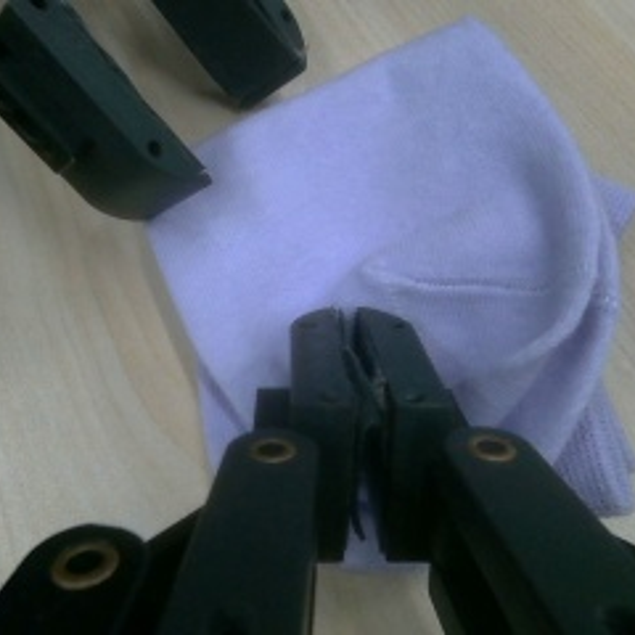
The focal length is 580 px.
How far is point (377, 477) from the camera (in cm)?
7.1
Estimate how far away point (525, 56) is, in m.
0.142
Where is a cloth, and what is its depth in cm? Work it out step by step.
Location: (422, 199)
Edges: (159, 265), (617, 269)
Size in the image = √((617 - 159)² + (269 - 265)²) = 458 px
Real size ≈ 8.2 cm
Distance from the camera = focal length × real size / size in the image = 580 × 8.2 / 458 = 10.4 cm
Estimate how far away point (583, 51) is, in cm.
14.1
